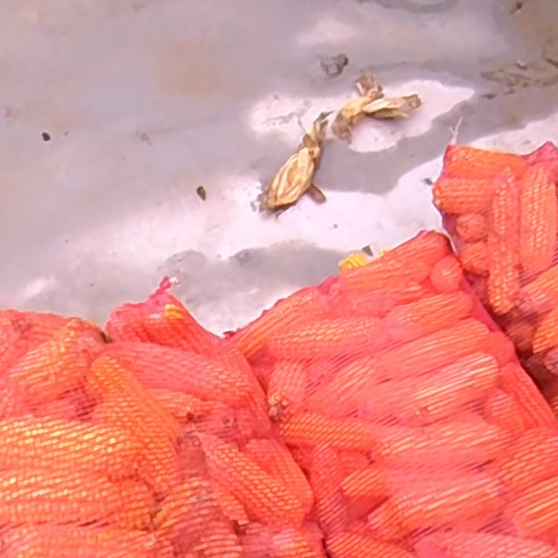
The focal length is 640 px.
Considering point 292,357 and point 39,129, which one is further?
point 39,129

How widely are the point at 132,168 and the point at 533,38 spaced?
3.908ft

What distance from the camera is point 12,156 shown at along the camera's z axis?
66.58 inches

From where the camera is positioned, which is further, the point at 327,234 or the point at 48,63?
the point at 48,63

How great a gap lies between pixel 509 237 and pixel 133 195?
1.00m

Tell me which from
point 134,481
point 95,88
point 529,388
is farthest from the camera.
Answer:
point 95,88

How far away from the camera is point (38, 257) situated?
154.3cm

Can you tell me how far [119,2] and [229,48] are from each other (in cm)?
38.9

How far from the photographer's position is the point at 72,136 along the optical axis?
5.589 feet

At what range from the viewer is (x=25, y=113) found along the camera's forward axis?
68.88 inches

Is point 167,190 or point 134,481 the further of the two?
point 167,190

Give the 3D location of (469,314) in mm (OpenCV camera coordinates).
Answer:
(275, 51, 920)

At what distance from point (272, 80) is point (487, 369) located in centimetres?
121.6

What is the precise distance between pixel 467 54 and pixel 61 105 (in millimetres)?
1130

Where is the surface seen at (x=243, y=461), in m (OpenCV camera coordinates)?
(-0.042, 0.220, 0.766)

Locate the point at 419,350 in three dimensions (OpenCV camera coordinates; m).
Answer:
(0.185, 0.093, 0.839)

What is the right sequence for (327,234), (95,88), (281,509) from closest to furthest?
1. (281,509)
2. (327,234)
3. (95,88)

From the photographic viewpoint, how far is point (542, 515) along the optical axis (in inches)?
30.21

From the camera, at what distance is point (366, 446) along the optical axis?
2.739 ft

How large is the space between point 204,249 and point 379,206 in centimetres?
45.6

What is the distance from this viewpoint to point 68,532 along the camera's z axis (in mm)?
507

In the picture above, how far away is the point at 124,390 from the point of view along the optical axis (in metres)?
0.65

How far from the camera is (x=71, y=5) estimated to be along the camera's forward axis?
1.92 meters
